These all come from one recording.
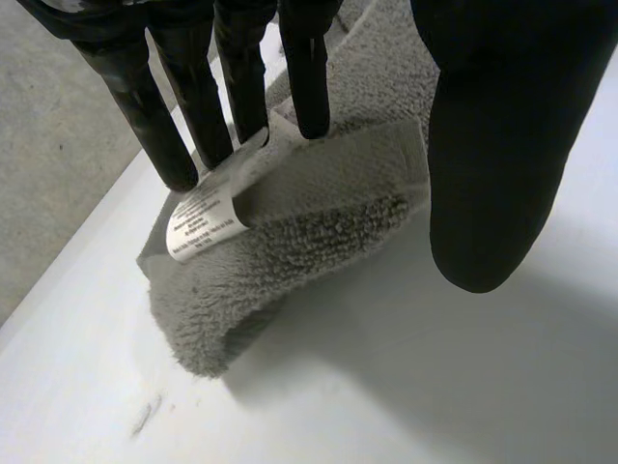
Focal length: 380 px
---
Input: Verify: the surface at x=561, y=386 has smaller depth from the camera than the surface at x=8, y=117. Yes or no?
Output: yes
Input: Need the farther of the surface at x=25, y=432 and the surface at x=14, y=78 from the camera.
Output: surface at x=14, y=78
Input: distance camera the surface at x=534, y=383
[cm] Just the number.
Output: 14.5
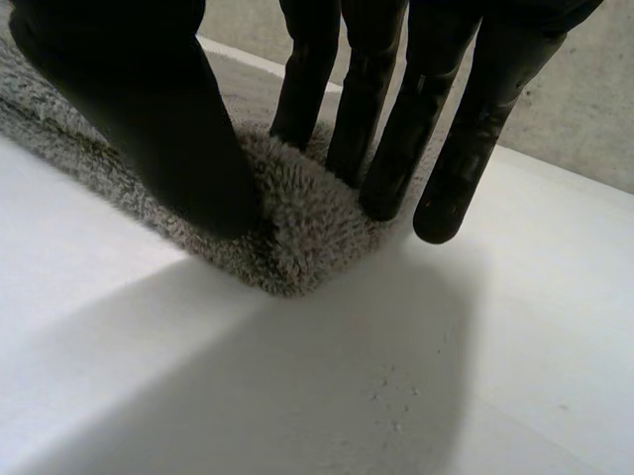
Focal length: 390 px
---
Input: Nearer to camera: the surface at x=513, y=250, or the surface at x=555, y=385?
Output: surface at x=555, y=385
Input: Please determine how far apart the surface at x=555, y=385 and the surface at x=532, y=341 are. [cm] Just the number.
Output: 1.7
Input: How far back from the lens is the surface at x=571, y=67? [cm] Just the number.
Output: 50.4
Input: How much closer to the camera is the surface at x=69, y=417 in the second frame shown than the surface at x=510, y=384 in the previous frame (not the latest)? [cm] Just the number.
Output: 7.3
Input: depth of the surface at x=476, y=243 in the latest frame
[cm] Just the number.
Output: 19.8
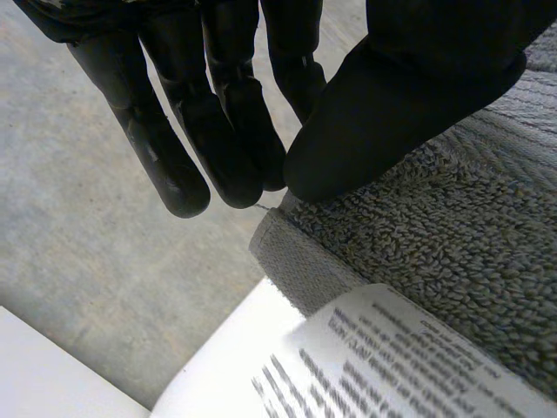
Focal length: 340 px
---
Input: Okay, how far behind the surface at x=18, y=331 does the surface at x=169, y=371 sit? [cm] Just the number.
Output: 6.7
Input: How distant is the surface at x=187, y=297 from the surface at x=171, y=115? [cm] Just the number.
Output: 24.7
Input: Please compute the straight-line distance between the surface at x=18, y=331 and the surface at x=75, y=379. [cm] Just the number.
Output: 8.9
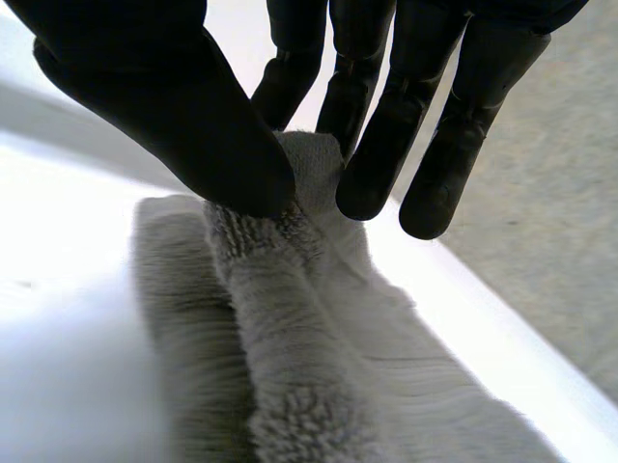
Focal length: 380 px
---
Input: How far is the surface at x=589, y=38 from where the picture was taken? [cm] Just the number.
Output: 56.8
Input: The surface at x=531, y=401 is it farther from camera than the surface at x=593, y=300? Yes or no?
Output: no
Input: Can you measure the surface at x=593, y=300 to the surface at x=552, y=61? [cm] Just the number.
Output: 37.6
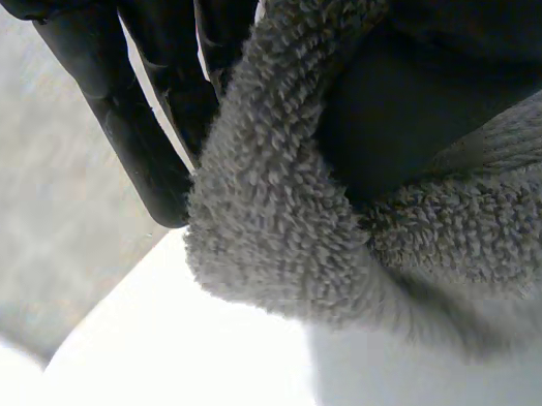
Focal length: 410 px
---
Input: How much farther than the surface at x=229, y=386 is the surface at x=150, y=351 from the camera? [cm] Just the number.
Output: 12.5
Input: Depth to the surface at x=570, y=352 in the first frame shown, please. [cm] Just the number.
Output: 14.6
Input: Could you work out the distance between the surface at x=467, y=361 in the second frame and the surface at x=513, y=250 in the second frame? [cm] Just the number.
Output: 10.9
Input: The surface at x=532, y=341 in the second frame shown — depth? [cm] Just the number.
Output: 13.3
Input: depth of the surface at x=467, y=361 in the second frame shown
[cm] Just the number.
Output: 11.5
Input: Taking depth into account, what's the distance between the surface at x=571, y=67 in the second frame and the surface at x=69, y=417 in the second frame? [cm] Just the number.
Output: 62.9
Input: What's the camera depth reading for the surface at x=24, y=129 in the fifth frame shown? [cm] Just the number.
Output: 59.1
